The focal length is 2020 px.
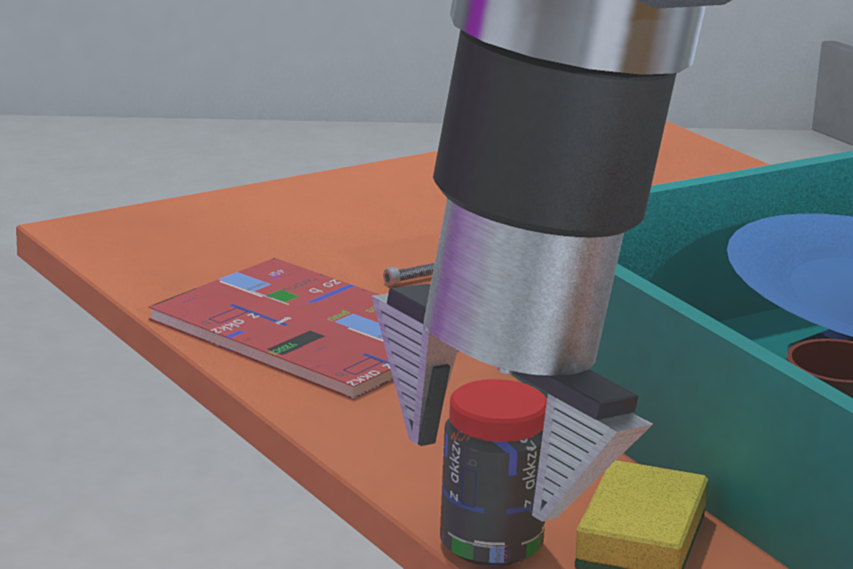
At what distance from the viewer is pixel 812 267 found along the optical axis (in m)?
1.46

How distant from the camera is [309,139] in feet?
14.61

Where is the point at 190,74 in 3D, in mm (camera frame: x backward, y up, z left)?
(-4521, 470, 527)

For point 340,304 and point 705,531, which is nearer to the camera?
point 705,531

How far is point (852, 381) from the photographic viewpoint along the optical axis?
4.139 feet

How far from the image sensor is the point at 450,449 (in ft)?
3.91

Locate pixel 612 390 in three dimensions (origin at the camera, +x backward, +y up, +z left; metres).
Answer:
(-0.608, -0.032, -0.056)

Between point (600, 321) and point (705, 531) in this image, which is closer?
point (600, 321)

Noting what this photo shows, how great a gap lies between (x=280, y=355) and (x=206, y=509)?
57.59 inches

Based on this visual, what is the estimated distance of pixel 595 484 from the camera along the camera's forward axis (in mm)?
1313

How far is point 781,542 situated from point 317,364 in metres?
0.38

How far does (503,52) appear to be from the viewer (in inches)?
22.82

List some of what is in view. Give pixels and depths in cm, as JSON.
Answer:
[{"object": "jar", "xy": [491, 472], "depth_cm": 118.0}, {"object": "book", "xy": [288, 324], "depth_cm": 150.7}]

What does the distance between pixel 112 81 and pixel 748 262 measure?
10.694ft

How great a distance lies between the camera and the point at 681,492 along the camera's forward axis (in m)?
1.25

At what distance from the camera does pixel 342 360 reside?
57.14 inches

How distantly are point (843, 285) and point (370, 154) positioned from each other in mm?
2976

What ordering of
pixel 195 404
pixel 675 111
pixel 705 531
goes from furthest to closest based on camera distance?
pixel 675 111 > pixel 195 404 > pixel 705 531
